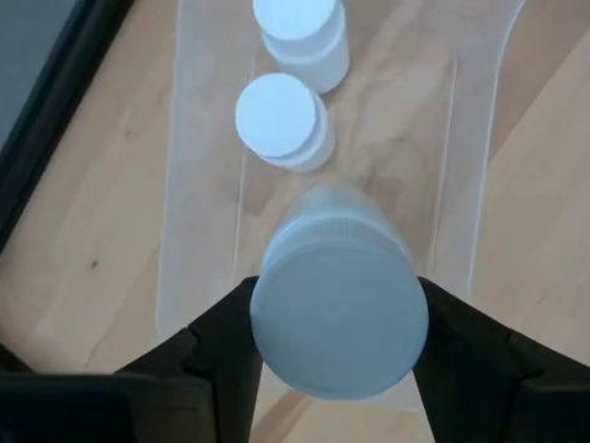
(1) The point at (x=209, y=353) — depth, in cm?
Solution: Its depth is about 6.4 cm.
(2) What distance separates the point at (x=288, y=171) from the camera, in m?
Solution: Maybe 0.249 m.
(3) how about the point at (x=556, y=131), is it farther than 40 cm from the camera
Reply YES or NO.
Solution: NO
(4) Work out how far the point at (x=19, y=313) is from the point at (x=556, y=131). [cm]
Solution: Around 37.2 cm.
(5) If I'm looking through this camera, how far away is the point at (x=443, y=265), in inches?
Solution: It's 9.4 in away.
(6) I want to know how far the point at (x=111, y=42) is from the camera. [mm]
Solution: It's roughly 259 mm from the lens.
